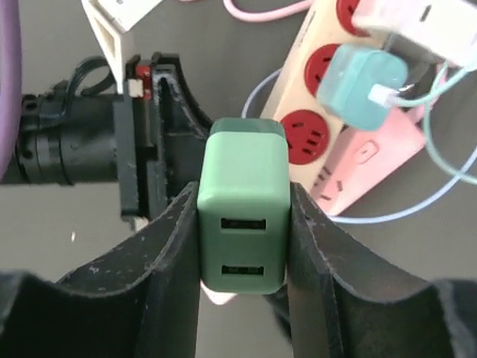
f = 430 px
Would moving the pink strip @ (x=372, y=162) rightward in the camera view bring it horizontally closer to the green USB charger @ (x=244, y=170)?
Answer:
no
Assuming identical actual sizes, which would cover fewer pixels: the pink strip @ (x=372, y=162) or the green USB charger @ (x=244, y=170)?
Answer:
the pink strip
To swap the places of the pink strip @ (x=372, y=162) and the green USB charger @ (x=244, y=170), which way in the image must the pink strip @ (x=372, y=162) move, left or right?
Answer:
left
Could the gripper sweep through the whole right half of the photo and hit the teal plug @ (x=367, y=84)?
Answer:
yes
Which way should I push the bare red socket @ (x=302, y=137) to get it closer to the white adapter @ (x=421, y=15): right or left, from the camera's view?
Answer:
right
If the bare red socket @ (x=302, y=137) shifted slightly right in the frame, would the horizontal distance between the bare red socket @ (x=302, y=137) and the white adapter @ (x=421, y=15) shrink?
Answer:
yes
